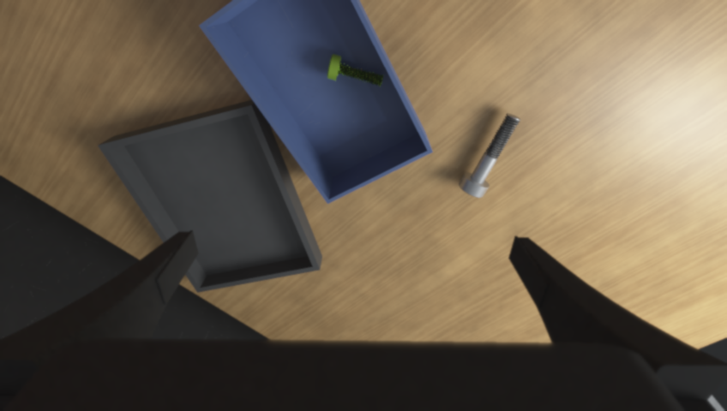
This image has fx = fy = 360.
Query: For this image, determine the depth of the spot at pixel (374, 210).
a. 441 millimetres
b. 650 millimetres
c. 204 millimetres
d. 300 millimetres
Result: a
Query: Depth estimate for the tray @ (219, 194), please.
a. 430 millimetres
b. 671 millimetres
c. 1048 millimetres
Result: a
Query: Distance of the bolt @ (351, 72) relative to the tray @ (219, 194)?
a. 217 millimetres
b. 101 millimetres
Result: a
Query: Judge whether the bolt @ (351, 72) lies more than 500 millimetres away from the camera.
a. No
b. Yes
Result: a
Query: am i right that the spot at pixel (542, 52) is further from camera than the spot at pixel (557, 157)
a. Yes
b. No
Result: b
